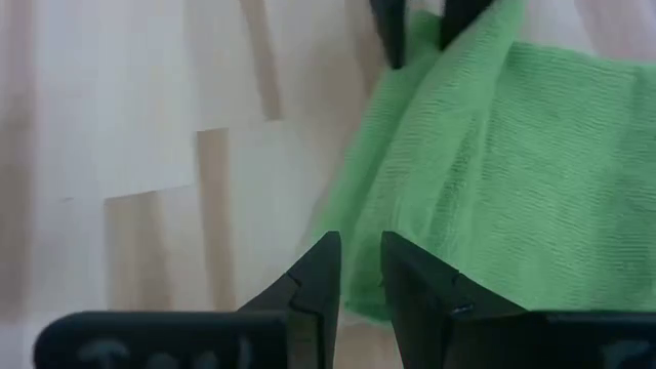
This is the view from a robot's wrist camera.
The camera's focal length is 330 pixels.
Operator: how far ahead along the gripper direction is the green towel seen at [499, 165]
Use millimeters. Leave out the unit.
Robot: 60
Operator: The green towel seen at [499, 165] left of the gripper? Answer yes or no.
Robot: no
